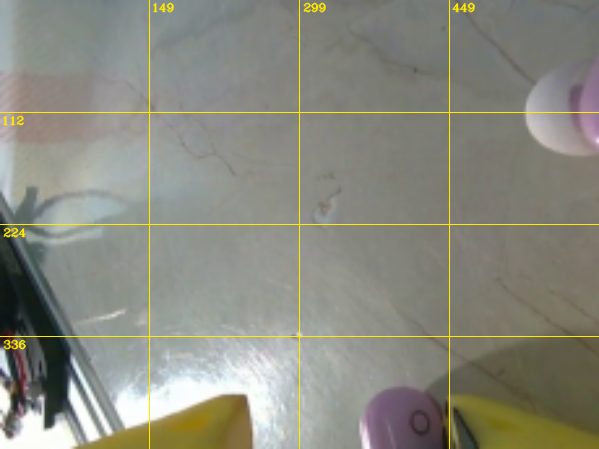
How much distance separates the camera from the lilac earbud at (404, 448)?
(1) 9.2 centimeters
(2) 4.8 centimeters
1
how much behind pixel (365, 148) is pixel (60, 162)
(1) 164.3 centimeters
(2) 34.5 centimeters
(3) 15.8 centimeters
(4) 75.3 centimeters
3
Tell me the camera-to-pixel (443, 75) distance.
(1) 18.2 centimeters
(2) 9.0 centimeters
2
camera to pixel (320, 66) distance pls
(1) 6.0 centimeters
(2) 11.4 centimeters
2
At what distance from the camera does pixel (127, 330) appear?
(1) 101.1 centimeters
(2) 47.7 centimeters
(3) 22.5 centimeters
3
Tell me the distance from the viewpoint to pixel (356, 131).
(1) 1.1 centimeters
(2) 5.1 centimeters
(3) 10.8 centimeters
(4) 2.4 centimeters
3
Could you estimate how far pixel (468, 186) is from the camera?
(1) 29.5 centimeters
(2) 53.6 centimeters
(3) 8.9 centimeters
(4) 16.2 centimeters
3
